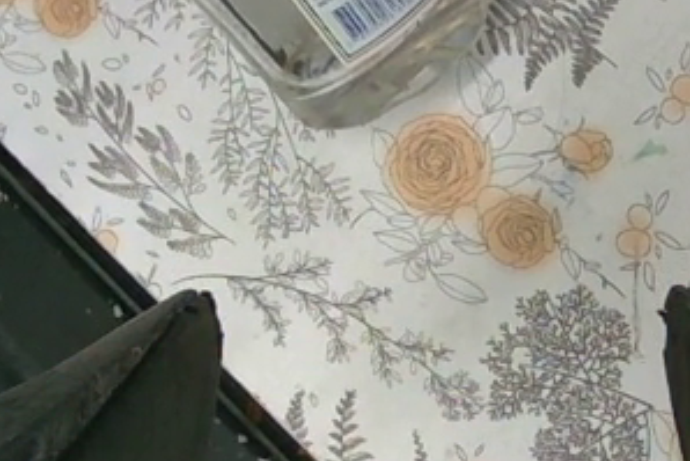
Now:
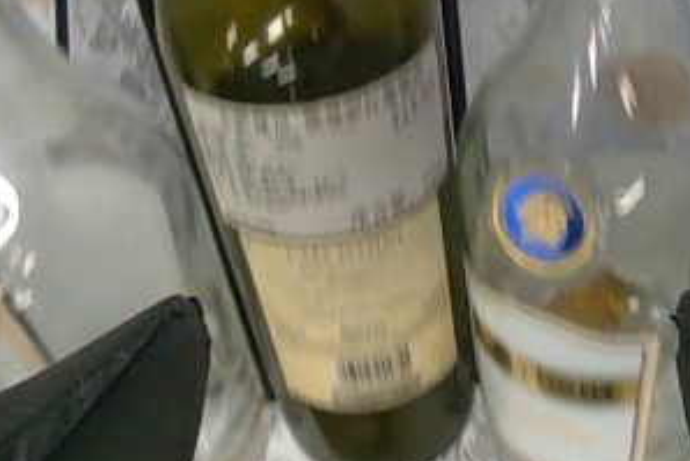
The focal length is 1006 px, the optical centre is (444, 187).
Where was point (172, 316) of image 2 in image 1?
on the gripper
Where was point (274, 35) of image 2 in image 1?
out of view
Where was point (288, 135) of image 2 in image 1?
out of view
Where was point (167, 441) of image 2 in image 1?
on the gripper
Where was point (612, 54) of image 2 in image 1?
out of view
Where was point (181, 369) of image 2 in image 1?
on the gripper
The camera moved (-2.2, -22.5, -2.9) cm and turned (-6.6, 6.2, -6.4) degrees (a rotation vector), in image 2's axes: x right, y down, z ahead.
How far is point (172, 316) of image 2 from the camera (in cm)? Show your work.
Match in image 1: it moves with the camera, so can't triangulate
Estimated depth ≈ 13.2 cm
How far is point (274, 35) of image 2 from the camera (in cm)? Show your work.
Match in image 1: out of view, so can't triangulate
Estimated depth ≈ 24.0 cm
